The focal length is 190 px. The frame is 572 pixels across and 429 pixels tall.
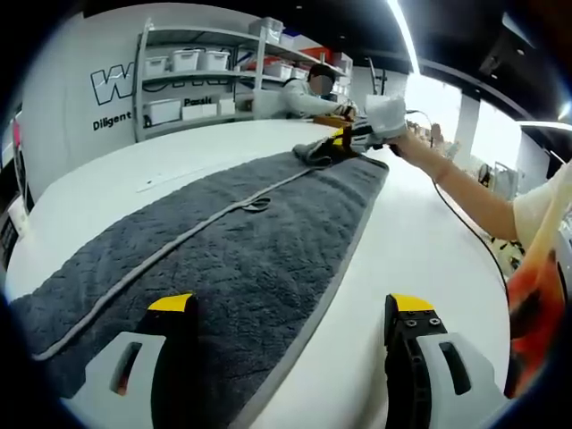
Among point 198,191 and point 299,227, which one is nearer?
point 299,227

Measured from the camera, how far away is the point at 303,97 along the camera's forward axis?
113.0 centimetres

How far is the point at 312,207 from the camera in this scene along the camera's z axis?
0.784ft

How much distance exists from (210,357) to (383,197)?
0.325 metres

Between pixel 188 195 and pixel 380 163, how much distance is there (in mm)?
433

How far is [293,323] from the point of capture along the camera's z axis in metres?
0.114

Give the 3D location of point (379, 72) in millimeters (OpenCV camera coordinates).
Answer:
(2618, -4120, 3942)

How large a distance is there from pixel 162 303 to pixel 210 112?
2.516 meters

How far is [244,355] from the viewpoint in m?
0.090

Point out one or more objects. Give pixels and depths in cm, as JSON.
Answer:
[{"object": "white table", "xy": [420, 241], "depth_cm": 20.3}]

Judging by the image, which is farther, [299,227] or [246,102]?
[246,102]

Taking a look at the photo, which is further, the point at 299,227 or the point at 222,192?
the point at 222,192

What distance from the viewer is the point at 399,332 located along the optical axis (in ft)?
0.208

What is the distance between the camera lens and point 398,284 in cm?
14.9

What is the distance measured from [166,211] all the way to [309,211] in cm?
17.7

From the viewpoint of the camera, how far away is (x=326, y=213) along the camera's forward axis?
23.2 centimetres

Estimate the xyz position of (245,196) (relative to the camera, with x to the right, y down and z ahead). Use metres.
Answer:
(-0.058, -0.024, 0.245)

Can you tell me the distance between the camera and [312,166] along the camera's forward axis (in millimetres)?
352
